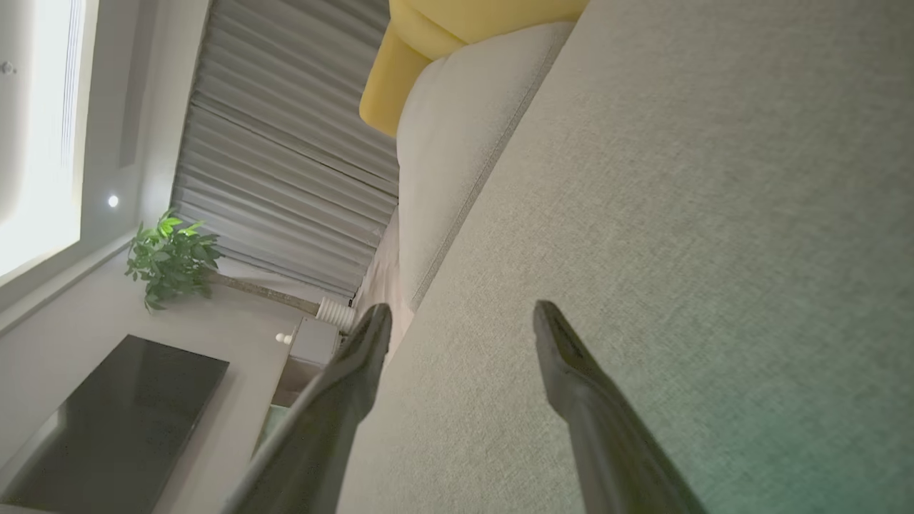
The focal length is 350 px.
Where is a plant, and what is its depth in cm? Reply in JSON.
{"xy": [173, 255], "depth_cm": 281.2}
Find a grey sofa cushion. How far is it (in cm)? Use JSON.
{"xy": [693, 209], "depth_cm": 14.1}
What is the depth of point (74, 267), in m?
2.73
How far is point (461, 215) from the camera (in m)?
0.58
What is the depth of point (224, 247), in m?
3.78
